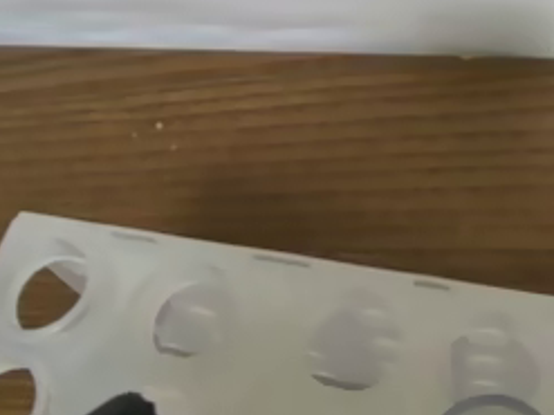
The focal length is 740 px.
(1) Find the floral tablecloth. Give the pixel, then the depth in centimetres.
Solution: I can't tell, because I don't see any floral tablecloth.
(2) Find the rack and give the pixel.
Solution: [259, 366]
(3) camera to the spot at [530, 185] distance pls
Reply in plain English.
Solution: It's about 24.1 cm away.
